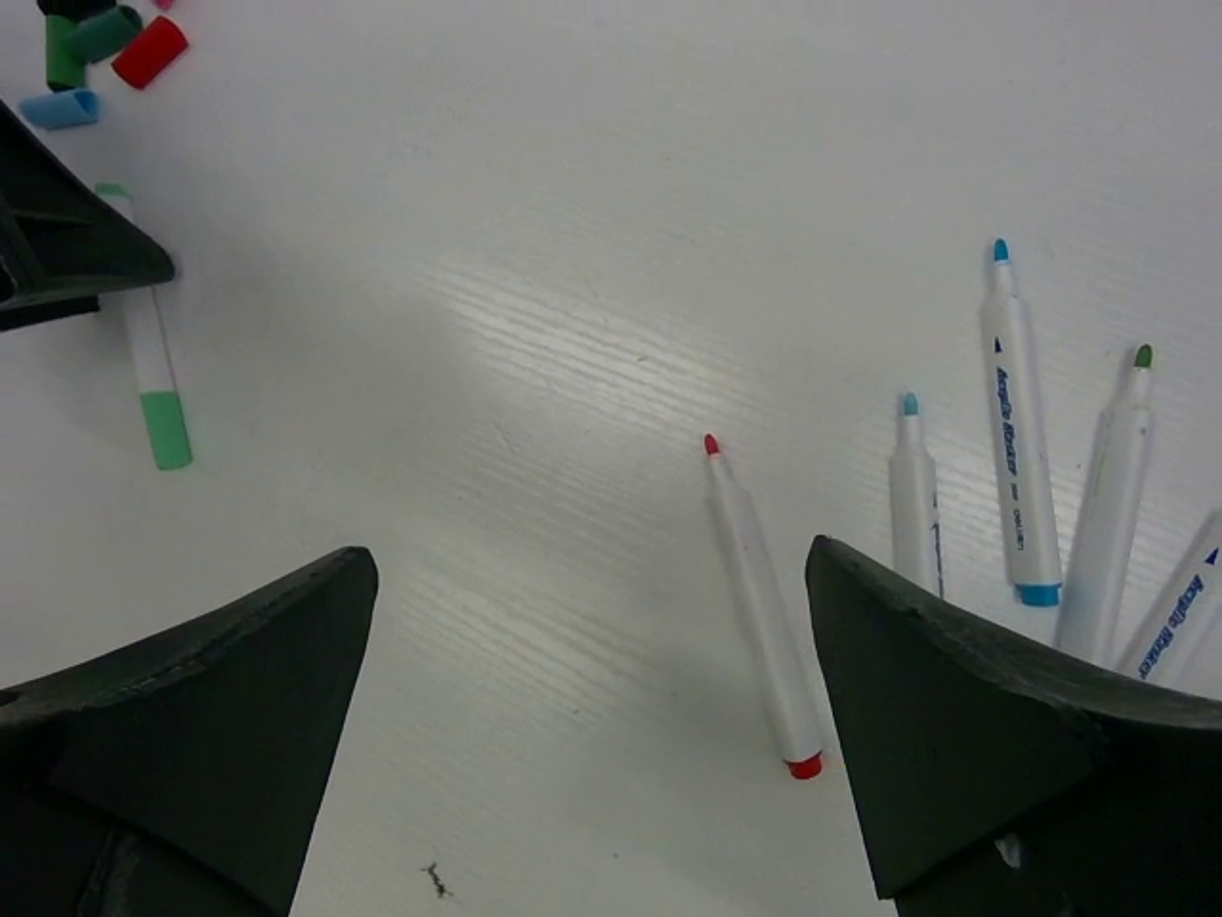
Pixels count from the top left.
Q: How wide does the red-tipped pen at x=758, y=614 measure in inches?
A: around 0.6 inches
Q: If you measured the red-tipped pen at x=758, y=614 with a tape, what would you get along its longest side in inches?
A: around 4.5 inches
